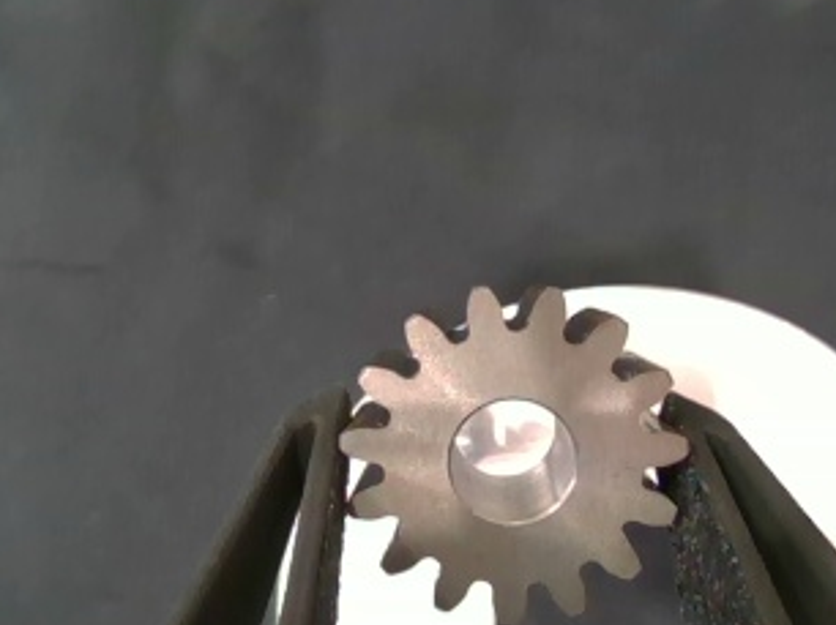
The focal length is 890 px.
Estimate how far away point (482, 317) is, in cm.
10.3
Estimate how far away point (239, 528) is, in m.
0.093
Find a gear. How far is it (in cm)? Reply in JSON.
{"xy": [493, 500], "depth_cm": 11.1}
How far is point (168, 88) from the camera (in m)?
0.182
